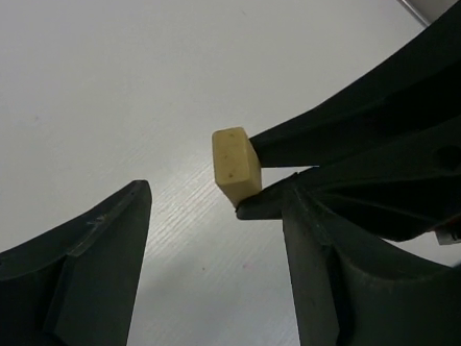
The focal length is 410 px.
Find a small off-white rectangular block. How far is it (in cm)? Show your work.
Position in the image: (238, 172)
Endpoints: (232, 129), (241, 200)
Span in the image = √((241 − 232)² + (200 − 129)²) = 72 px
True span ≈ 2.8 cm
Distance from the camera = focal length × true span / span in the image = 410 × 2.8 / 72 = 15.9 cm
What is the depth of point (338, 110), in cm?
15.4
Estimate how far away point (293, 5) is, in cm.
58.3
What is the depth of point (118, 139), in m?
0.416
